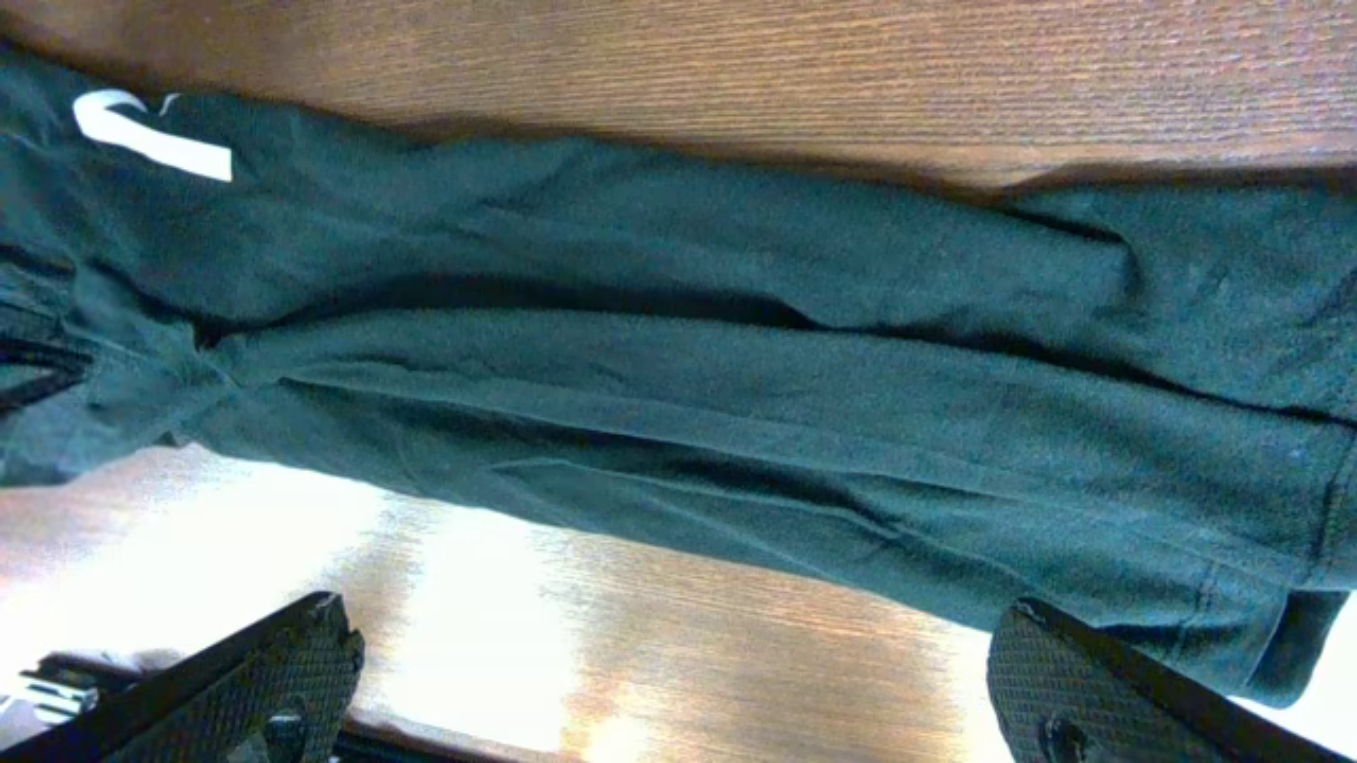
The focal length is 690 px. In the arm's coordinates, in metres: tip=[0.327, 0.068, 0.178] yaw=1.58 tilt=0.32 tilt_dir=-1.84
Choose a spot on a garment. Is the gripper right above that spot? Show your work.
Garment: at (743, 382)
Going straight down, the gripper lands at: (822, 318)
Gap right in the image ≈ -0.028 m
Gap up in the image ≈ -0.027 m
Image right, in the arm's axes = (cos(yaw), sin(yaw)) = (cos(1.58), sin(1.58)) = (-0.009, 1.000)
Image up, in the arm's axes = (-sin(yaw), cos(yaw)) = (-1.000, -0.009)
Move = gap right · image right + gap up · image up = -0.028 · (-0.009, 1.000) + (-0.027) · (-1.000, -0.009) = (0.027, -0.028) m
New position = tip + move = (0.327, 0.068) + (0.027, -0.028) = (0.354, 0.040) m
Distance to move = √(0.027² + (-0.028)²) = 0.039 m
Lined up (within 0.02 m)? 0.039 ≥ 0.02, so no
